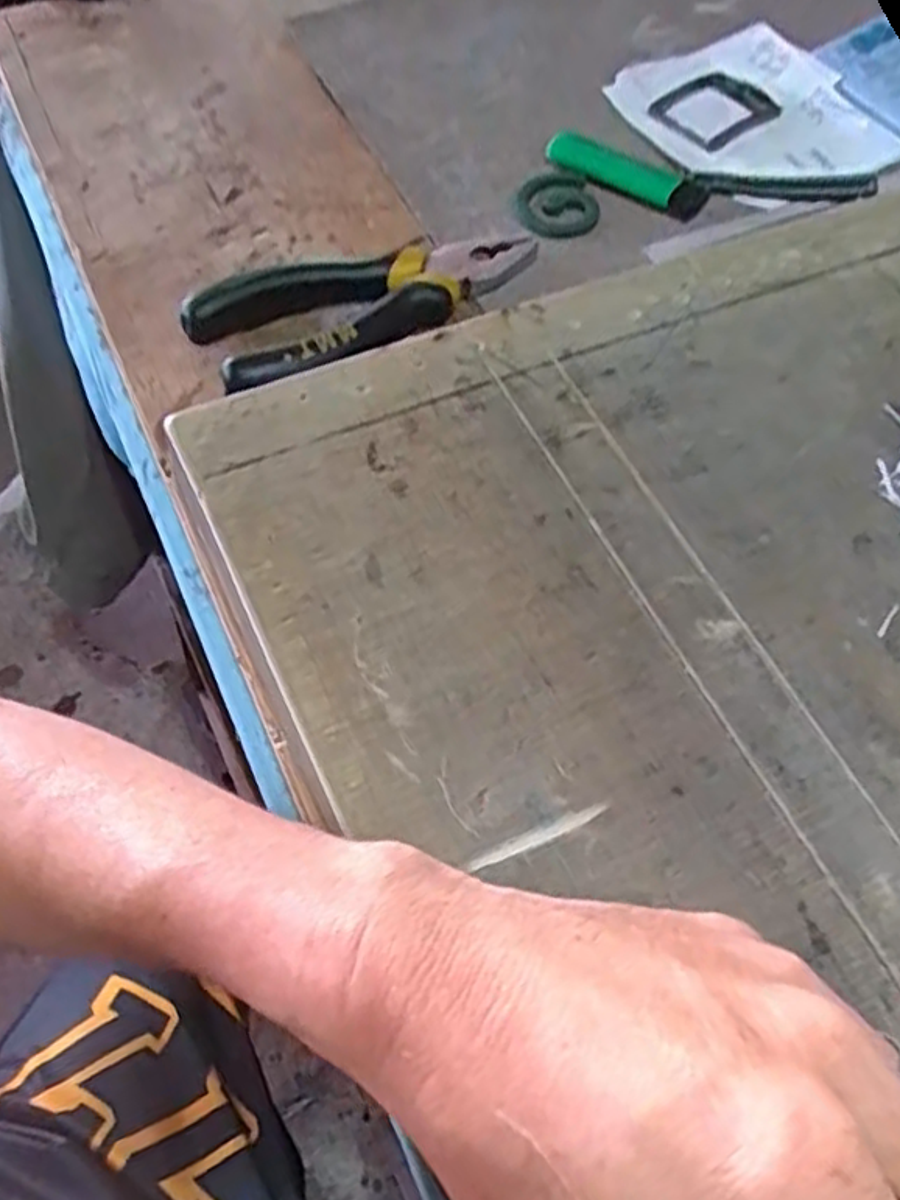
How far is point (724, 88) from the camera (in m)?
0.461
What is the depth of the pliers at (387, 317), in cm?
38.7
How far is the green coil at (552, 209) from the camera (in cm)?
43.1
